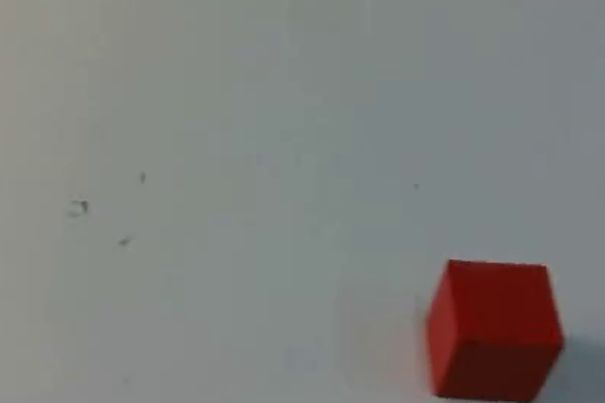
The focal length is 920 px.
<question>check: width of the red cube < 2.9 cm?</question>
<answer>No</answer>
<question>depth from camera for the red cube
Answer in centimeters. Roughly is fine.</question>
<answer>~43 cm</answer>
